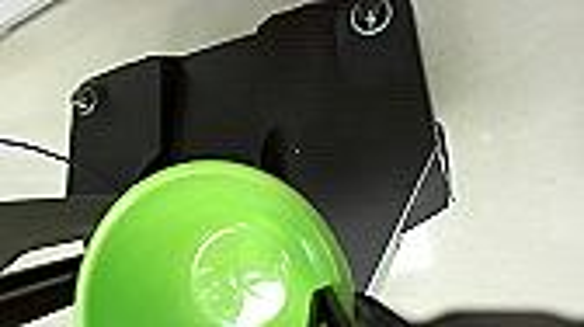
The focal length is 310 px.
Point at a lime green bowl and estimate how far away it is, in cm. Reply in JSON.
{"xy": [213, 252], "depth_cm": 17.7}
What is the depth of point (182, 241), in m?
0.17
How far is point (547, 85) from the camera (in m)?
0.60
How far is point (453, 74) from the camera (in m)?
0.65
